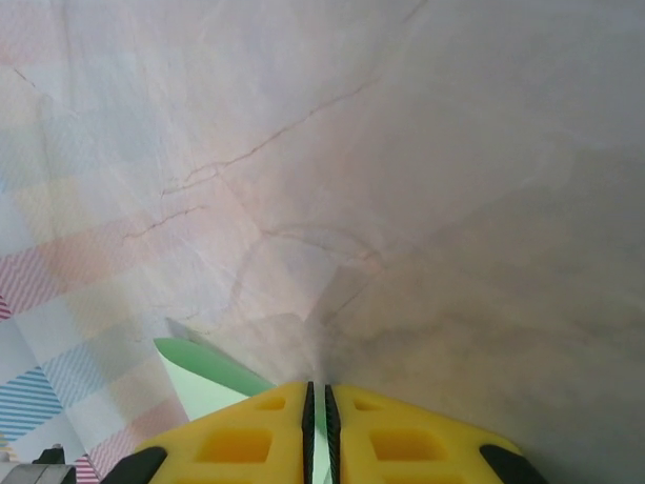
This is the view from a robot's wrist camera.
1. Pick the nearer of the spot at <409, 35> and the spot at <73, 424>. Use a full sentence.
For the spot at <409, 35> versus the spot at <73, 424>, closer to the camera is the spot at <409, 35>.
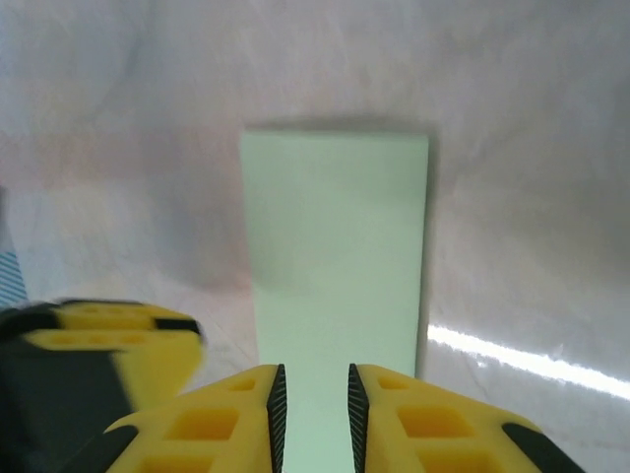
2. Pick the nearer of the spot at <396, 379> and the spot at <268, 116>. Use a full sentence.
For the spot at <396, 379> versus the spot at <268, 116>, closer to the camera is the spot at <396, 379>.
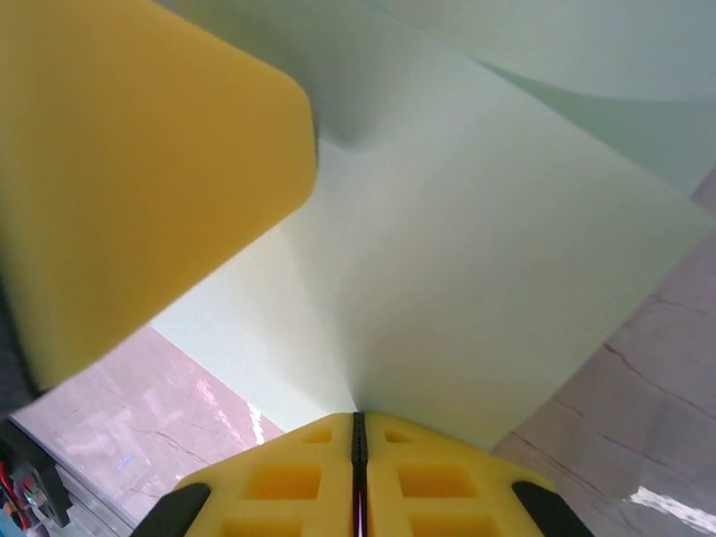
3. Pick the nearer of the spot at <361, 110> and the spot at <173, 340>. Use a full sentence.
For the spot at <361, 110> versus the spot at <173, 340>, closer to the camera is the spot at <361, 110>.
